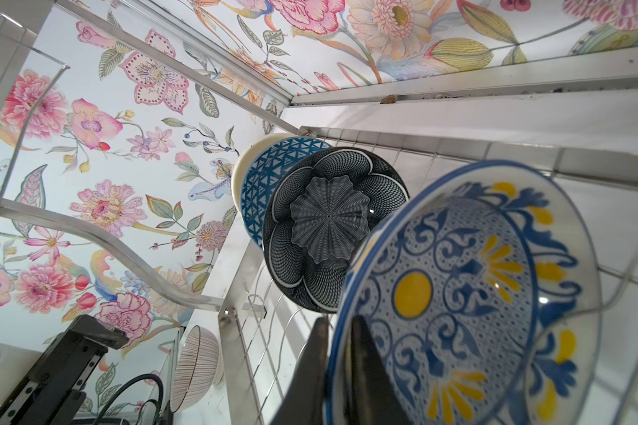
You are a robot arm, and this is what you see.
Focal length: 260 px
[request] Is the claim 'the blue-white yellow-centred bowl at (456, 284) is not on the left side of the photo' correct?
[reply] yes
[request] With the gripper at the image centre, which of its sides is less likely to bump the blue-white yellow-centred bowl at (456, 284), left or right?
[reply] left
